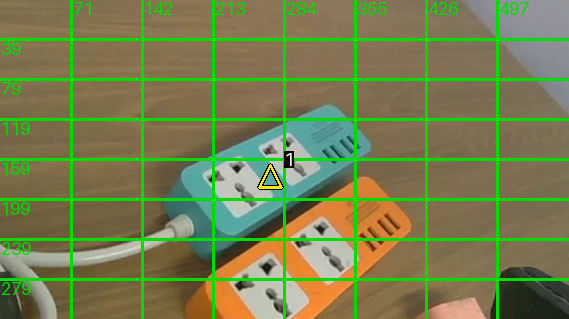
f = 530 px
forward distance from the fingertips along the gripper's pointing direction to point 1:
8.2 inches
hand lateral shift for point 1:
0.4 inches to the right
